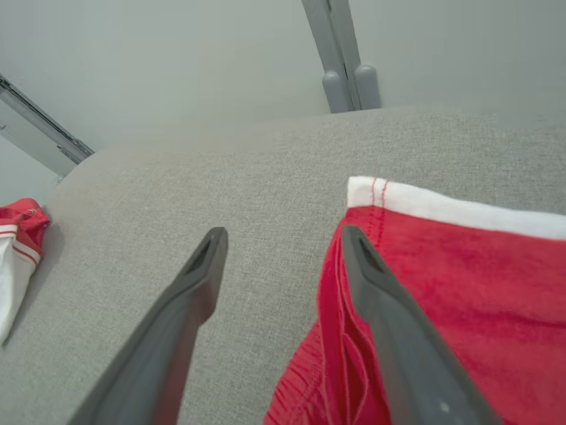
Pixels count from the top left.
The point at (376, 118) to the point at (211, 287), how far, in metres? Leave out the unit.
0.262
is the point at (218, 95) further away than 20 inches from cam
Yep
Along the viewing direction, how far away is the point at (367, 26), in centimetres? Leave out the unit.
49.0
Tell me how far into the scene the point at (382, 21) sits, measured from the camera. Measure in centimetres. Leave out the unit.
47.6
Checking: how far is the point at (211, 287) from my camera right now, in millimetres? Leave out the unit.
85
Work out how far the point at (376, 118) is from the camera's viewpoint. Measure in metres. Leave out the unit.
0.291
